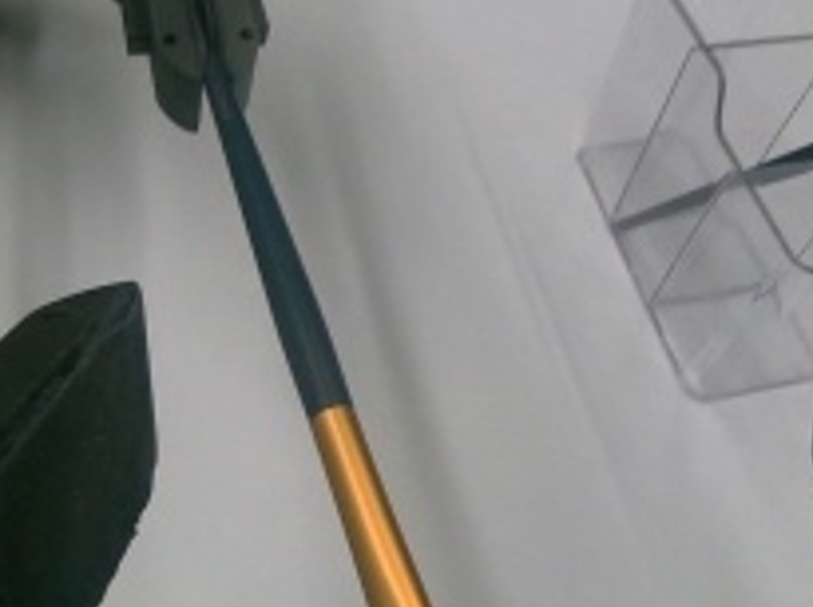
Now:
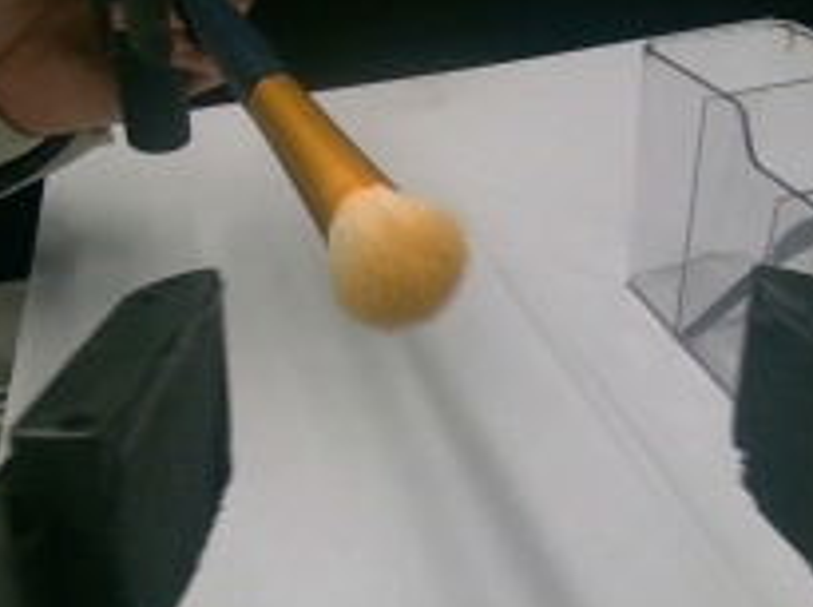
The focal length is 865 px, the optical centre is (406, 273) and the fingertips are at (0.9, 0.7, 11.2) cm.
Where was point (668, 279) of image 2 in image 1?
[618, 159]
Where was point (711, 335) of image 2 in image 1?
[645, 231]
